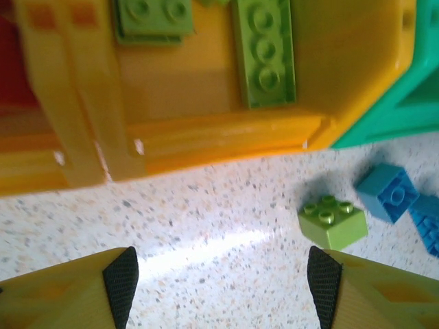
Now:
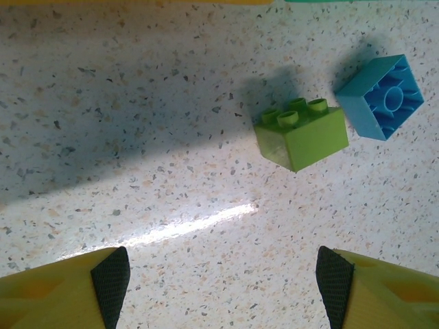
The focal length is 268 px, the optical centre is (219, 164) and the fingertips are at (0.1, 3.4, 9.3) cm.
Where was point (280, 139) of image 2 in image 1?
[321, 232]
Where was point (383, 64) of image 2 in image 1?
[388, 170]
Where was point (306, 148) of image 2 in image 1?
[340, 238]
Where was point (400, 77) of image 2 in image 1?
[402, 178]
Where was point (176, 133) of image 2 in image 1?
[246, 223]
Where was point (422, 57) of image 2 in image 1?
[416, 155]
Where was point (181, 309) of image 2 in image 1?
out of view
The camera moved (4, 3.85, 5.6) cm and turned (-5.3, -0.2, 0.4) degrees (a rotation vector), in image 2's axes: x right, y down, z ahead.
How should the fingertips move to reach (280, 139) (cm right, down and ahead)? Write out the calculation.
Match in image 1: (321, 232)
Lens distortion: small
Corrected for the turn = (321, 232) rotated by (5.3, 0.2, -0.4) degrees = (321, 206)
Disparity in y = 206 - 139 = 67 px
Pixels from centre = 206 - 164 = 42 px
Depth = (focal length * move down - pixels from centre * move ahead) / disparity = (268 * 3.85 - 42 * 5.6) / 67 = (1031.8 - 235.2) / 67 = 796.6 / 67 = 11.9 cm
Right of the camera = (x - centre x) * depth / focal length = (280 - 219) * 11.9 / 268 = 2.7 cm
Down from the camera = (y - centre y) * depth / focal length = (139 - 164) * 11.9 / 268 = -1.1 cm
From the fingertips = (right, down, depth) - fingertips = (2.7, -1.1, 11.9) - (0.1, 3.4, 9.3) = (2.6, -4.5, 2.6) cm
Between the fingers? no
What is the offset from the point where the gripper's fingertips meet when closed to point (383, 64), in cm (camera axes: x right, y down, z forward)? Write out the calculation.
Match in image 1: (388, 170)
Lens distortion: small
Corrected for the turn = (388, 170) rotated by (5.3, 0.2, -0.4) degrees = (390, 144)
Disparity in y = 144 - 64 = 80 px
Pixels from centre = 144 - 164 = -20 px
Depth = (focal length * move down - pixels from centre * move ahead) / disparity = (268 * 3.85 - (-20) * 5.6) / 80 = (1031.8 - (-112)) / 80 = 1143.8 / 80 = 14.3 cm
Right of the camera = (x - centre x) * depth / focal length = (383 - 219) * 14.3 / 268 = 8.8 cm
Down from the camera = (y - centre y) * depth / focal length = (64 - 164) * 14.3 / 268 = -5.3 cm
From the fingertips = (right, down, depth) - fingertips = (8.8, -5.3, 14.3) - (0.1, 3.4, 9.3) = (8.7, -8.7, 5.0) cm
Between the fingers? no
